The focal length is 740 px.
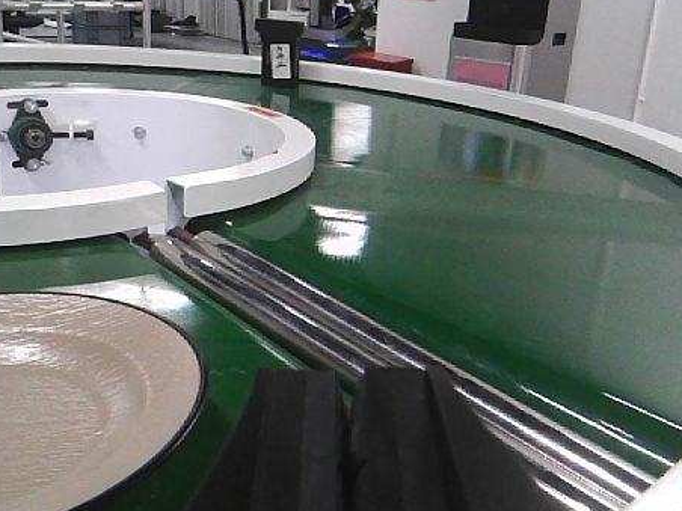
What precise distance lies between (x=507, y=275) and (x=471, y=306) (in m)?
0.080

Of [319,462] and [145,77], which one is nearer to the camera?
[319,462]

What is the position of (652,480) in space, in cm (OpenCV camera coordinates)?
(16.2, 11.7, 39.6)

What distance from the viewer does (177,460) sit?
386 millimetres

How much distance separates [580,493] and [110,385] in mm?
248

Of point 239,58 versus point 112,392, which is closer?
point 112,392

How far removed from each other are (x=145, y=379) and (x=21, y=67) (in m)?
1.317

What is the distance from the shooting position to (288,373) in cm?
11.3

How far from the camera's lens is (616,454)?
1.351 ft

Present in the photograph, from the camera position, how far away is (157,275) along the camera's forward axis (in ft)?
1.961

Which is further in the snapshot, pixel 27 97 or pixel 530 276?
pixel 27 97

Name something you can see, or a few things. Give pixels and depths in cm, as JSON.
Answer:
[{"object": "disk", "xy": [5, 415], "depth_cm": 38.0}]

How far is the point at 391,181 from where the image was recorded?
35.39 inches

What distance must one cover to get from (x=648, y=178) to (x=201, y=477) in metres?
0.799

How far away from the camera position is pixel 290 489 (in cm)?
8.8

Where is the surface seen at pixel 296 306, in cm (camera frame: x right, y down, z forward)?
(-3.3, 3.8, 55.5)

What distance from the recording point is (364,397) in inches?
4.32

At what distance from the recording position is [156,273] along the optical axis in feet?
1.969
